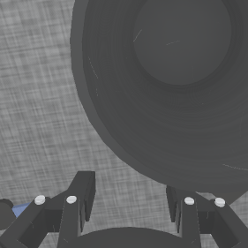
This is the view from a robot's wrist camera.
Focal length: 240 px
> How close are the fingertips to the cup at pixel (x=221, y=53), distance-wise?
4 in
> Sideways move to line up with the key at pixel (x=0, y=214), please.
left 4 in
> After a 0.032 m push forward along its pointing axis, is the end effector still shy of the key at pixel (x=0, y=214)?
no
